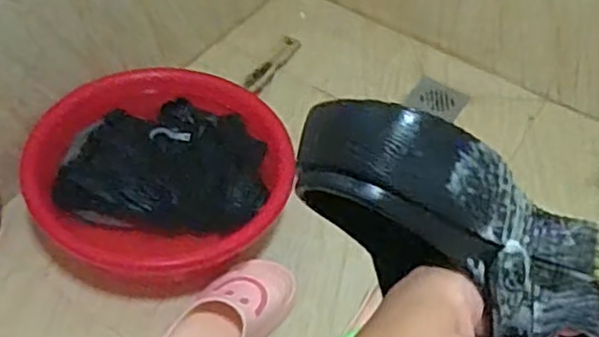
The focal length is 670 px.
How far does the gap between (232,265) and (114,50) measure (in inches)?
14.83

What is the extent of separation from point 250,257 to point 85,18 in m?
0.402

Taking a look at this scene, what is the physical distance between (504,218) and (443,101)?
961mm

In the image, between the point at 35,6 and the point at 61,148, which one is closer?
the point at 35,6

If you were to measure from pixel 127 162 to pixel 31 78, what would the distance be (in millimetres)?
172

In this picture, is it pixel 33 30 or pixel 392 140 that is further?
pixel 33 30

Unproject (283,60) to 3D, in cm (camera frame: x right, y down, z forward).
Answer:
(-2.9, -19.9, 124.0)

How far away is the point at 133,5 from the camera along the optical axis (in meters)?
1.005

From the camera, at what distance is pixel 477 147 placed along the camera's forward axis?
298mm

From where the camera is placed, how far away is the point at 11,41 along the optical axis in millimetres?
834

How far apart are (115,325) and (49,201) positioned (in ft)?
0.626

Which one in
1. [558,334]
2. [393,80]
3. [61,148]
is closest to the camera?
[558,334]

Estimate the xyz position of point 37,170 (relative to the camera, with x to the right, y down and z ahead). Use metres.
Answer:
(-0.355, 0.003, 0.902)

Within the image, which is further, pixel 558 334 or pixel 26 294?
pixel 26 294

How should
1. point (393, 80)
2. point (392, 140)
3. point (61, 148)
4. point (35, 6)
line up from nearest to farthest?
1. point (392, 140)
2. point (35, 6)
3. point (61, 148)
4. point (393, 80)

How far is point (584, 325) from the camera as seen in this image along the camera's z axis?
0.339 meters

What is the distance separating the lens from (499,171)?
1.010ft

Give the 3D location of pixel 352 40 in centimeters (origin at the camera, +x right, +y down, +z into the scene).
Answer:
(10.4, -25.2, 132.3)

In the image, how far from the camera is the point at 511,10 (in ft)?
3.885

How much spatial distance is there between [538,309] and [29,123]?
78.9 cm

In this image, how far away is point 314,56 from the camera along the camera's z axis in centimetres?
127.0

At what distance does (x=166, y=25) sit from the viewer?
1098 millimetres

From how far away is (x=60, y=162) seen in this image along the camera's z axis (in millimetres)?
922
